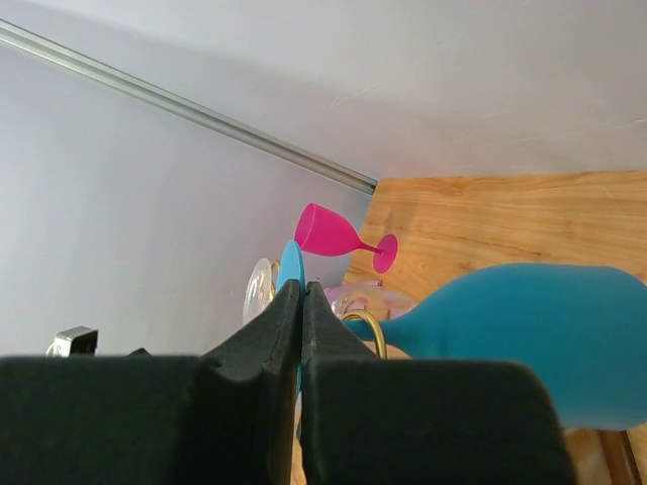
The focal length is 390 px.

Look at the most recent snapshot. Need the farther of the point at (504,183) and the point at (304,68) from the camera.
The point at (504,183)

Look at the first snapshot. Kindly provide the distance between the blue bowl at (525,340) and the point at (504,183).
40.0 cm

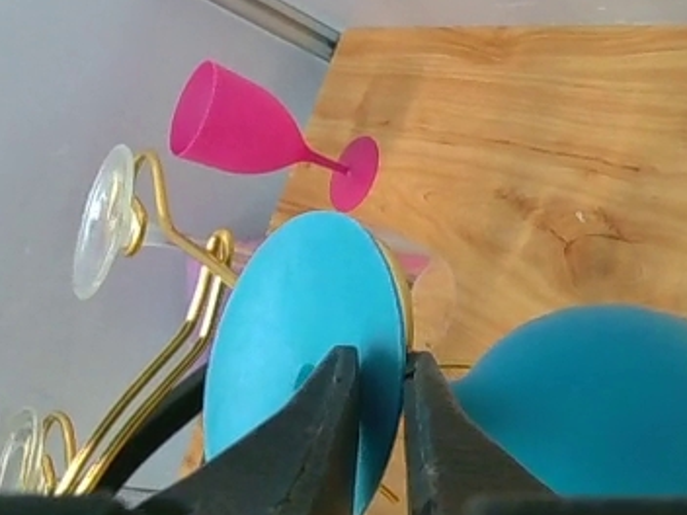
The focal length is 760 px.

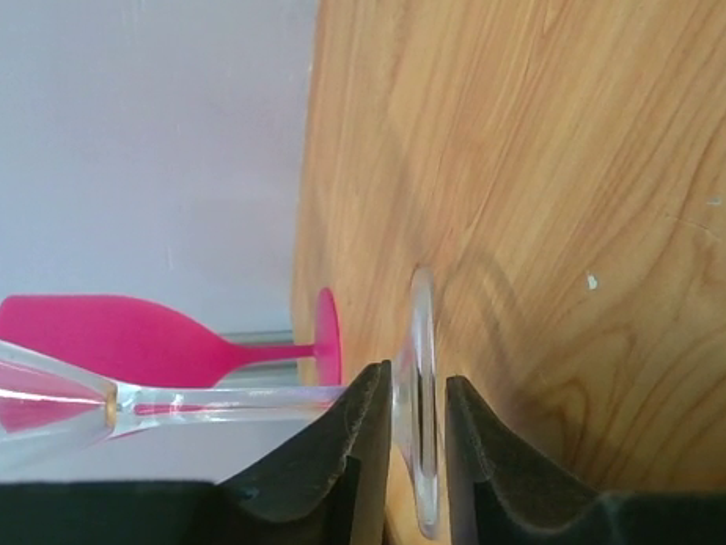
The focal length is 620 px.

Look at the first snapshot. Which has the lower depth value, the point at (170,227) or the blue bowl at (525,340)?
The blue bowl at (525,340)

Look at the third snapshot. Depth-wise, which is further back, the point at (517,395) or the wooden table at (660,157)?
The point at (517,395)

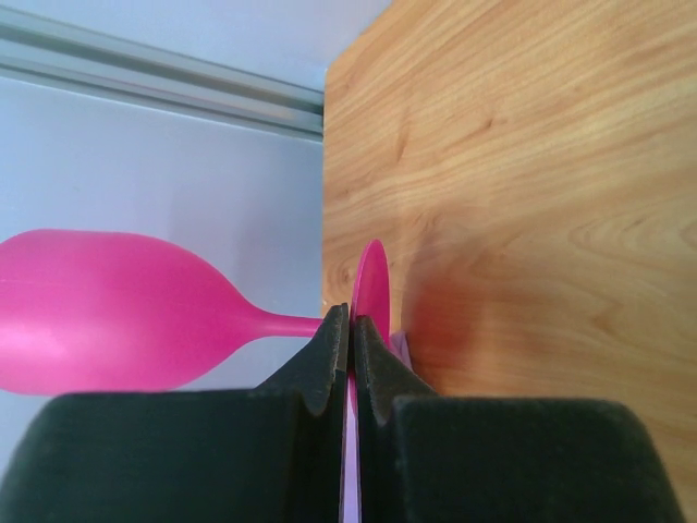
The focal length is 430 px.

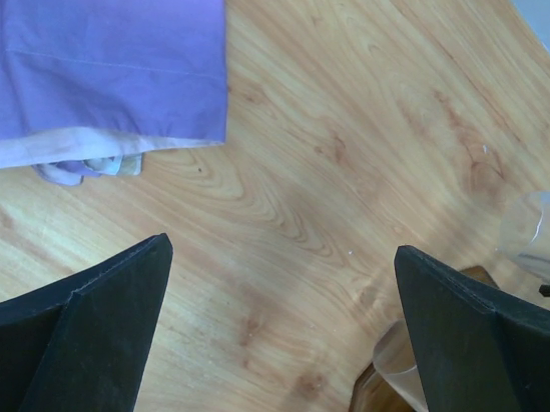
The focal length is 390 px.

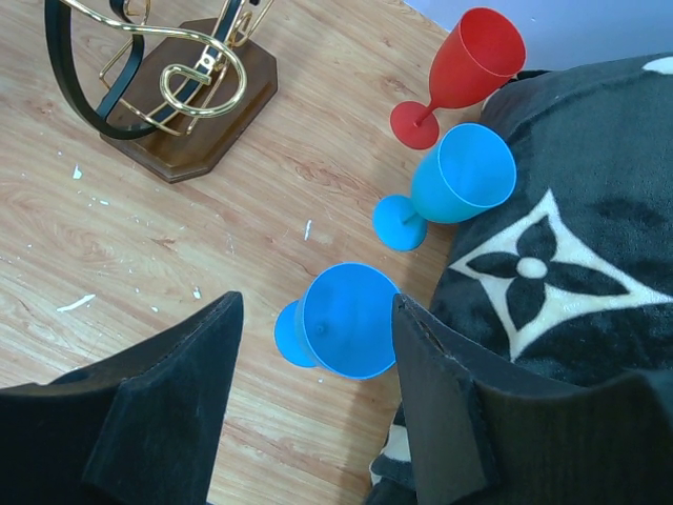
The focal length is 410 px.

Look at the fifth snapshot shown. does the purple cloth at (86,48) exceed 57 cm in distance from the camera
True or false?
False

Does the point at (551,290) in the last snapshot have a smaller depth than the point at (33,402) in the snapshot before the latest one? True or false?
False

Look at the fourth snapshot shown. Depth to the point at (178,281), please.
18.0 cm

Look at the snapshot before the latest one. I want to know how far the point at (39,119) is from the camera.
23.1 cm

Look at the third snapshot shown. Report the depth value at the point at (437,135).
18.4 cm

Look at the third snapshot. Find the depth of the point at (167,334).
33.5 cm

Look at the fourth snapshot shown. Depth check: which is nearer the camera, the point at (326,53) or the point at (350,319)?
The point at (350,319)

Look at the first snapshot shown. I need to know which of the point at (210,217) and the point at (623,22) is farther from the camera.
The point at (210,217)

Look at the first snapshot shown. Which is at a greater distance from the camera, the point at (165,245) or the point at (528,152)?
The point at (165,245)

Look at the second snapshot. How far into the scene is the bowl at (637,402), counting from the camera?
18.0 cm

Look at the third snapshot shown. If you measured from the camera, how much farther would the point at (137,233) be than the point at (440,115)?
29.8 cm

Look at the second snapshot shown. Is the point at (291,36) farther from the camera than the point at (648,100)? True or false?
True

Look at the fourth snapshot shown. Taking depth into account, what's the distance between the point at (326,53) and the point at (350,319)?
23.1 cm

